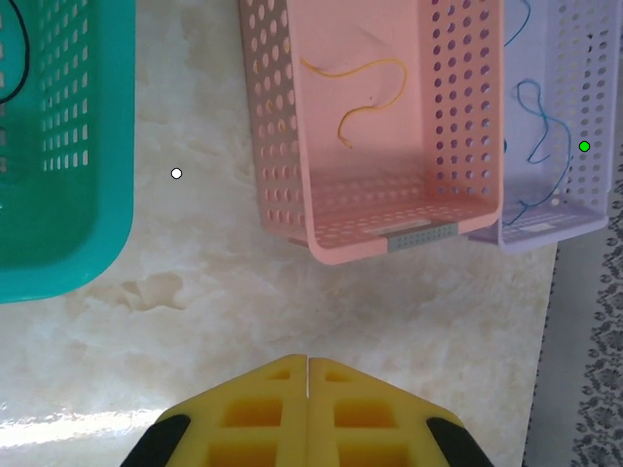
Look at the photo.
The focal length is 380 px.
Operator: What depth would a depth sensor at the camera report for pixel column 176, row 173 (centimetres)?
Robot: 26.4 centimetres.
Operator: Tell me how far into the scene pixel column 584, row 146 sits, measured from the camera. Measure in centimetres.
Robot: 49.0 centimetres.
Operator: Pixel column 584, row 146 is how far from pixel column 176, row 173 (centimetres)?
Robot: 50.9 centimetres.
